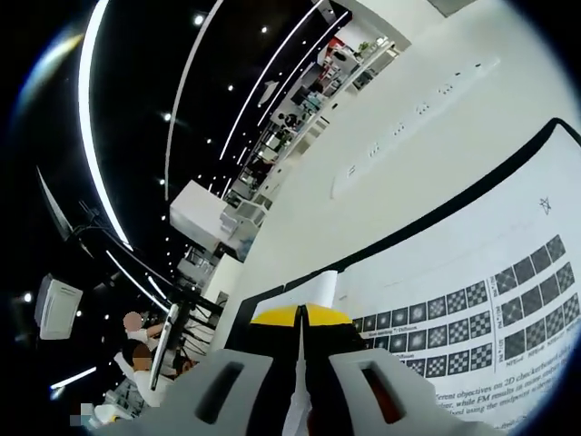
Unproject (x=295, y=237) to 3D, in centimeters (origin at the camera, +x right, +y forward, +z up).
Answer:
(-0.4, 29.8, -2.4)

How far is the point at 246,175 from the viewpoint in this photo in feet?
15.967

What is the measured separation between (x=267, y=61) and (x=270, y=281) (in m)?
5.070

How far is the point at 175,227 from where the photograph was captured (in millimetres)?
4303

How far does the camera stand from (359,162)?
9.51 inches

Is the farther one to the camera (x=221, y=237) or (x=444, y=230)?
(x=221, y=237)

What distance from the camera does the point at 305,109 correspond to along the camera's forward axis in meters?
4.759

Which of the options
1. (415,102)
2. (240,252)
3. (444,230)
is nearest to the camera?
(444,230)

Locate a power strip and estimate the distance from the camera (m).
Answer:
[408,118], 0.181 m

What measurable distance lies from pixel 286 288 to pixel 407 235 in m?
0.154

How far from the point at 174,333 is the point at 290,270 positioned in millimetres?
409

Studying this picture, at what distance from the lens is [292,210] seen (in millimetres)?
420

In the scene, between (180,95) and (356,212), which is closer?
(356,212)

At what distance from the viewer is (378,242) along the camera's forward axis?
0.426 ft

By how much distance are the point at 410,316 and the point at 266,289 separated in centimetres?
24.3

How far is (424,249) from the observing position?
0.078 m

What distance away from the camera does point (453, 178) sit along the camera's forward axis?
0.091 meters

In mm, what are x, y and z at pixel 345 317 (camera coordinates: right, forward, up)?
(25, 90, -50)

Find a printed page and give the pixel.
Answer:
(471,300)
